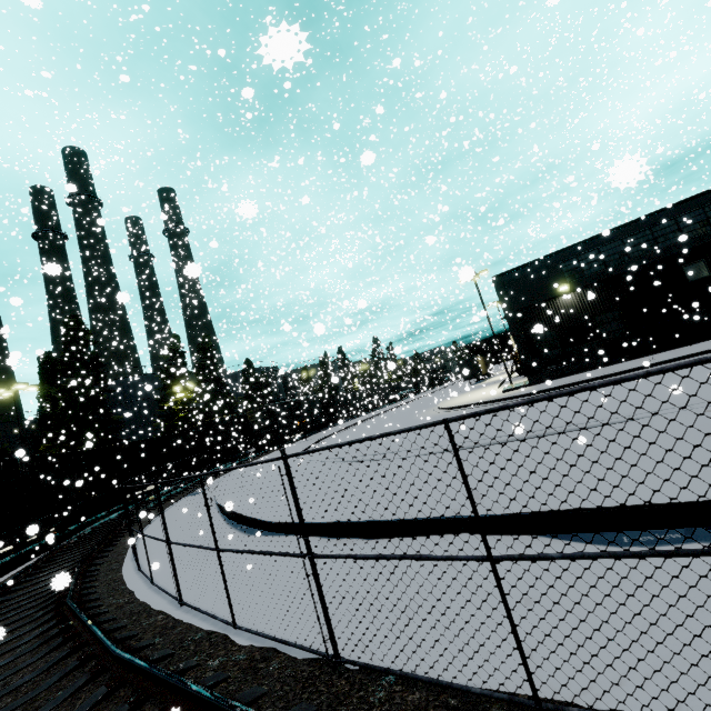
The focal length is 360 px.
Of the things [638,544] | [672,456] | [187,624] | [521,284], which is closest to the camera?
[638,544]

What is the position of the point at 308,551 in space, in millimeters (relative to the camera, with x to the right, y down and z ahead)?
(-485, 2012, 3648)

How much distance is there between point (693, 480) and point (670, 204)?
499 inches

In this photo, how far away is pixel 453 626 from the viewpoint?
359 centimetres

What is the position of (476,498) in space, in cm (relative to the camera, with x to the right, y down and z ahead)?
(218, 259, 644)

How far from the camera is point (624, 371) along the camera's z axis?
17.9 metres

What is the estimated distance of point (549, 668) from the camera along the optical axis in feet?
9.17

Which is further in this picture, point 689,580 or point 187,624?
point 187,624

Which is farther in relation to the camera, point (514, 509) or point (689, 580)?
point (514, 509)

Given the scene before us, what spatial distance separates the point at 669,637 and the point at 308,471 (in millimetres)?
14003

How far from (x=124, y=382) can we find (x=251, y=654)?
47.2 m

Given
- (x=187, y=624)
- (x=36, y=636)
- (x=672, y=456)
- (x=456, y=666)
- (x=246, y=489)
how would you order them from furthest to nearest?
1. (x=246, y=489)
2. (x=36, y=636)
3. (x=672, y=456)
4. (x=187, y=624)
5. (x=456, y=666)

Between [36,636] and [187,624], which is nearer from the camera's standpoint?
[187,624]

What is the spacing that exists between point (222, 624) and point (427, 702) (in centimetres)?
347

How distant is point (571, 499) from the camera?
5227 mm

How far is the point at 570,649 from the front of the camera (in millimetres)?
2904

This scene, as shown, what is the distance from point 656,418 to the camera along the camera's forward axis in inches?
318

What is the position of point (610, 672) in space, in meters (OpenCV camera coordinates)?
(1.87, 2.33, 2.61)

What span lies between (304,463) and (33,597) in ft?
36.8

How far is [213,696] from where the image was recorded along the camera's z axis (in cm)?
307

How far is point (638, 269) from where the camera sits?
69.6ft

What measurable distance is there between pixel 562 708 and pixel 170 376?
44.6 m

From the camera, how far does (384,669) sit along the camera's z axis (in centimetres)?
320
